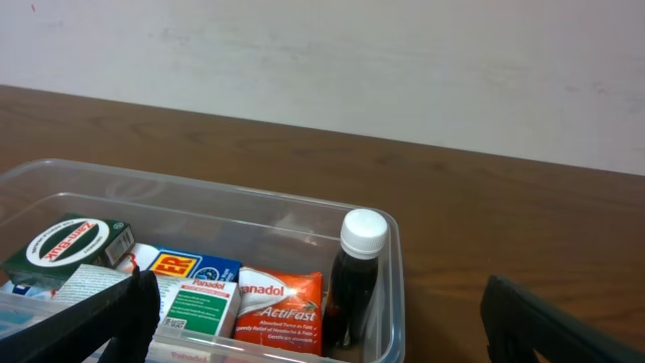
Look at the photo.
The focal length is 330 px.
the orange packet located at [280, 310] offset from the gripper tips along pointing direction (centimetres) = 10.3
wrist cam up-down from the gripper axis to the orange packet located at [280, 310] (centimetres; use signs: + is down) = 11.2
forward distance from the gripper tips along the approach axis to the white-capped dark bottle located at [358, 274] (centimetres) = 9.9
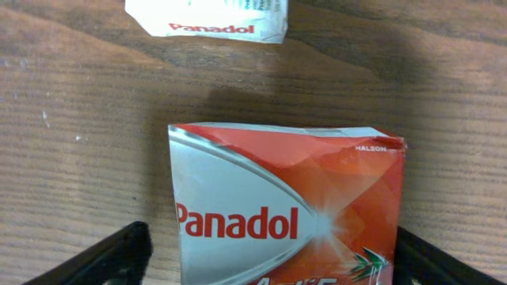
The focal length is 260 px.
the white packet located at [210, 18] offset from the gripper tips along pointing direction (centimetres) = 1.7
wrist cam up-down from the gripper axis to the red box located at [285, 207] (centimetres; use signs: + is down) = -2.5
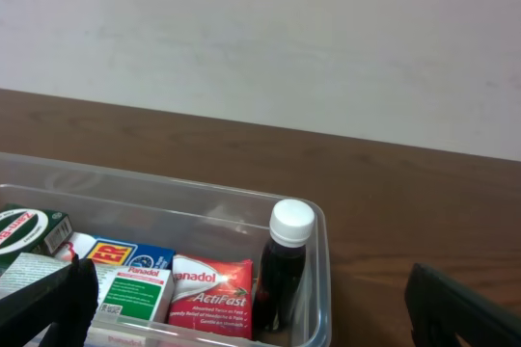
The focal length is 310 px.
the red Panadol box located at [210, 295] offset from the gripper tips along pointing direction (centimetres) = 10.4
wrist cam up-down from the gripper axis to the red Panadol box located at [210, 295] (centimetres; count down as positive) = 11.1
